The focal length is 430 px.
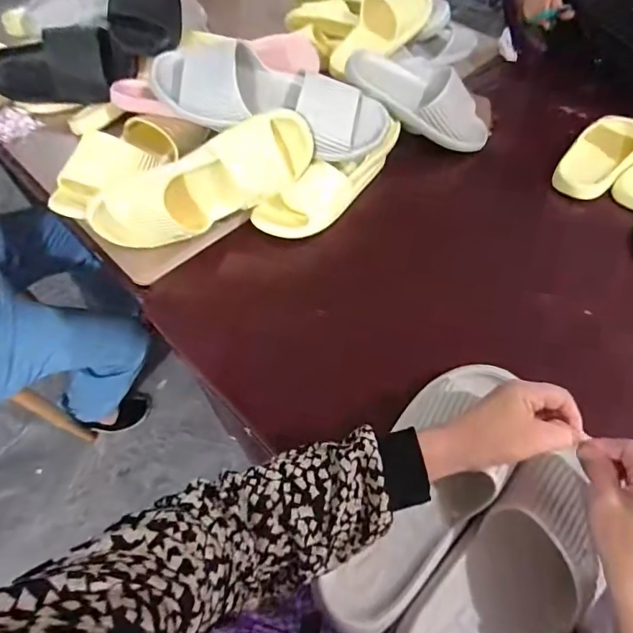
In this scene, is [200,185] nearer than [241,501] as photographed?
No

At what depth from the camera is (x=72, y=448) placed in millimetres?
1255

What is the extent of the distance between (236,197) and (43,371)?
601mm

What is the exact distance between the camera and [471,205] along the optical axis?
75.2 cm

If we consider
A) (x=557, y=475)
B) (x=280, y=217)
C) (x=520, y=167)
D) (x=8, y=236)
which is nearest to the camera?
(x=557, y=475)

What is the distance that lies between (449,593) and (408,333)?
461 mm

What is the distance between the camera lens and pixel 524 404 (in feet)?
1.156

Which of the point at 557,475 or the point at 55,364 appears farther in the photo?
the point at 55,364

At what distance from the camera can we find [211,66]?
1.758 feet

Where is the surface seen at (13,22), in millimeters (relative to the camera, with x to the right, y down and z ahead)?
(-612, -599, 883)

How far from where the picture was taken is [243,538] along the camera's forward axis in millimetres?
335

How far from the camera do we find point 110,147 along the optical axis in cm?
63.4

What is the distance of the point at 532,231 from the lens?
27.78 inches

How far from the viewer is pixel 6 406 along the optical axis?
131.6 centimetres

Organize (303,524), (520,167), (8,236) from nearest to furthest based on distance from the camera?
1. (303,524)
2. (520,167)
3. (8,236)

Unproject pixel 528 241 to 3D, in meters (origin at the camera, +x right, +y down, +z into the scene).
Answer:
(0.365, -0.130, 0.706)

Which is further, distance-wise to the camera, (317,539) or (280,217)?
(280,217)

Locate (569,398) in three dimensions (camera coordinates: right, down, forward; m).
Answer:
(0.219, 0.070, 0.360)

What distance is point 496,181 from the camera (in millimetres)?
746

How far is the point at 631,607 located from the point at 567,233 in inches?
21.48

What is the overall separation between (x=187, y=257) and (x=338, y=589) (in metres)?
0.456

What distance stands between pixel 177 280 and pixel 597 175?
69.5 centimetres

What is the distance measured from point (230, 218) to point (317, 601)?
0.484m
